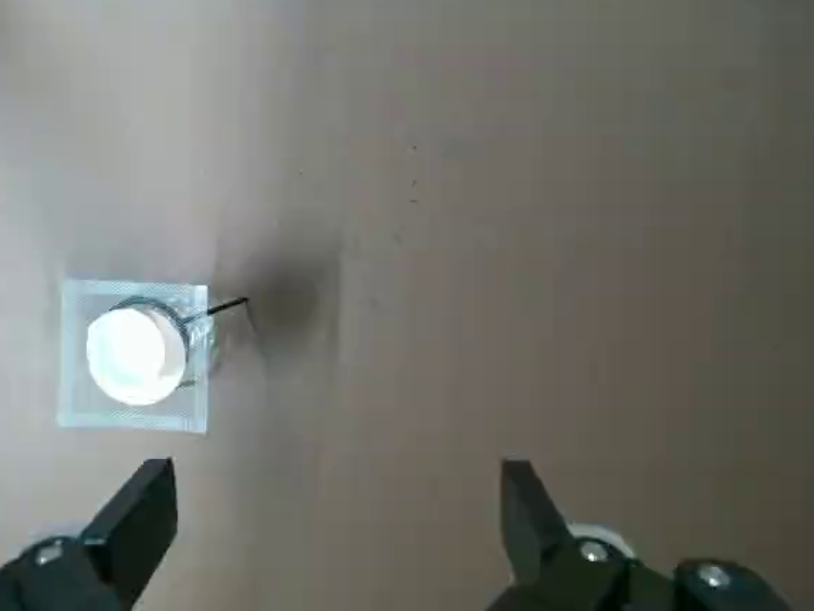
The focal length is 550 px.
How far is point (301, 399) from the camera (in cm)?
59.7
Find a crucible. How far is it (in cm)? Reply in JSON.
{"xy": [134, 351], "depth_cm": 45.2}
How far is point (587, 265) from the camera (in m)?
0.58
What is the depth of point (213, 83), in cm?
57.9
